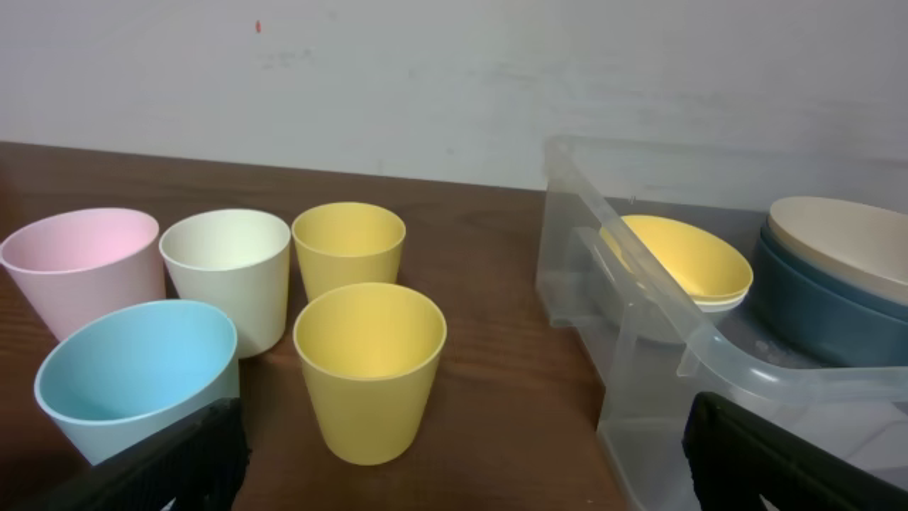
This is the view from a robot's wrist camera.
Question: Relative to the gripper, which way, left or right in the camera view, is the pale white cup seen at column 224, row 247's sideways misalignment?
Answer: left

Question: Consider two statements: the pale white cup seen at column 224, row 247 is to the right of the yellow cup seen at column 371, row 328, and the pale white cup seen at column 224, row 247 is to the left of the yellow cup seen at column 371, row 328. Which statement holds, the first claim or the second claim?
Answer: the second claim

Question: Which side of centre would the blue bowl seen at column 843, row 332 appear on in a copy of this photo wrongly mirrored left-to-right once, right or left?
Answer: left

